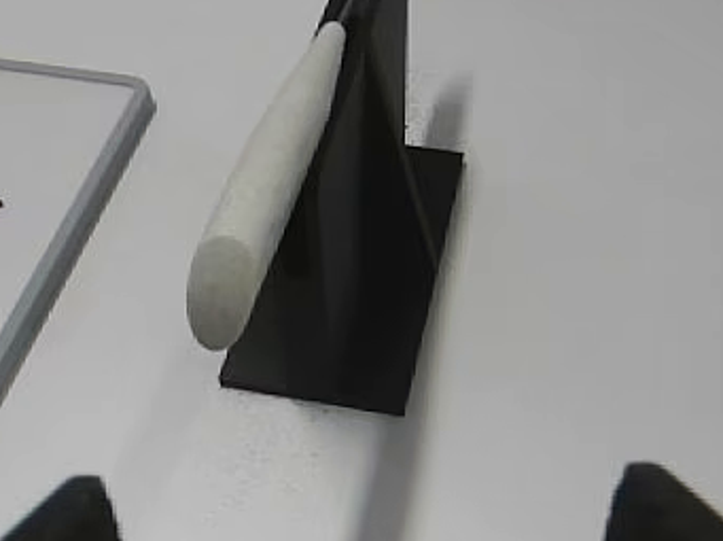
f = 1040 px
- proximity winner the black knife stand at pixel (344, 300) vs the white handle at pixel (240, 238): The white handle.
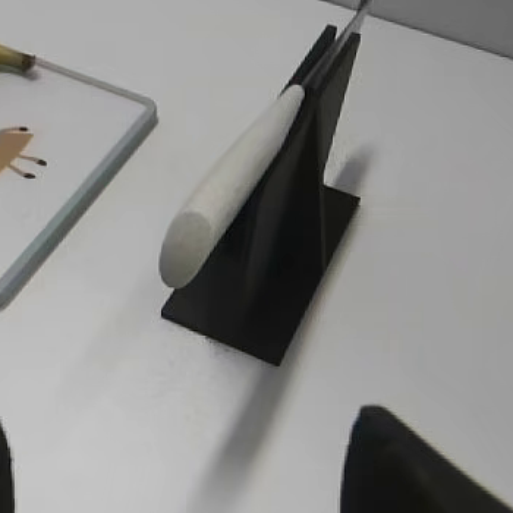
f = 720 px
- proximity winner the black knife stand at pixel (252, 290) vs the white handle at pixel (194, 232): The white handle.
